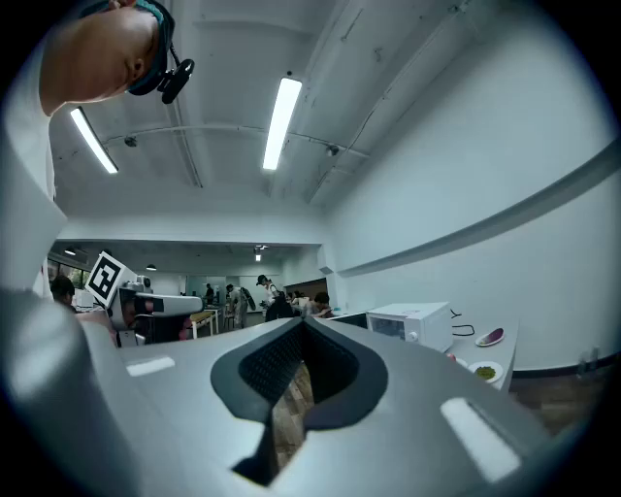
I'd like to know the distance between the spot at x=212, y=158 and the spot at x=261, y=174. In metres, please.
0.93 meters
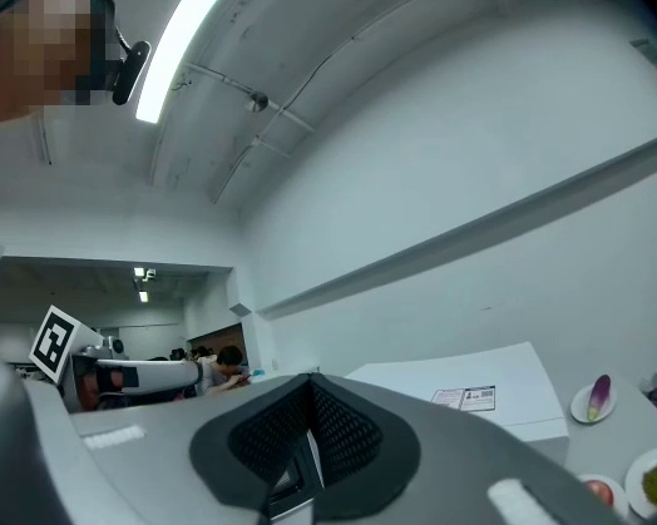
I'd like to know the distance between the spot at x=414, y=206 and the spot at x=360, y=257. In metres, please.
0.50 meters
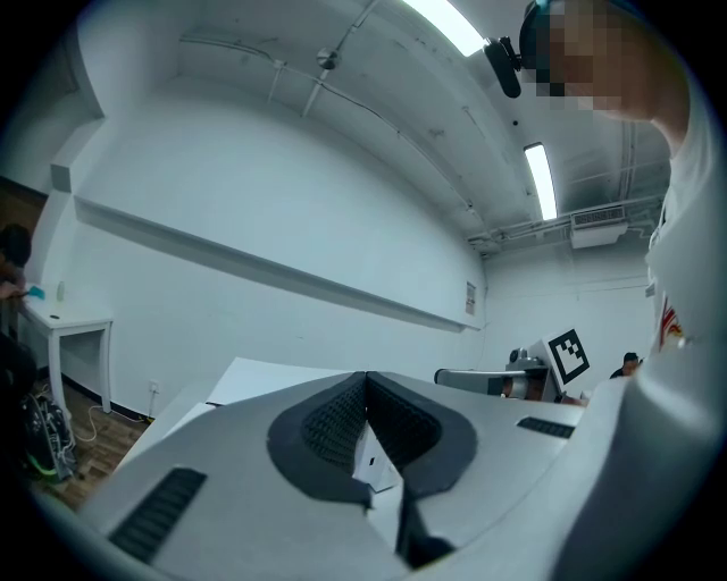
I'd like to know the distance between the spot at x=390, y=145 and the spot at x=477, y=283. In metres, please.
2.64 meters
